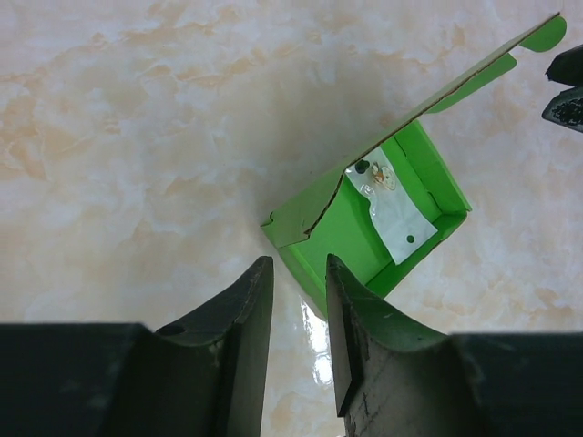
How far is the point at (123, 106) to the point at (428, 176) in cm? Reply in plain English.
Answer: I'd say 20.9 cm.
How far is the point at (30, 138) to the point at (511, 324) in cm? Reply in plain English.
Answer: I'd say 36.2 cm.
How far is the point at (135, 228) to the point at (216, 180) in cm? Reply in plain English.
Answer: I'd say 5.4 cm.
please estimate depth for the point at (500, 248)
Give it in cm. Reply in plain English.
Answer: It's roughly 29.6 cm from the lens.
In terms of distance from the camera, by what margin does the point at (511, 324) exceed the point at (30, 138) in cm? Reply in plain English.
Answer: Depth difference is 10.8 cm.
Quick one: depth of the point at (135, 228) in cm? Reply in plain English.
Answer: The point at (135, 228) sits about 20.0 cm away.
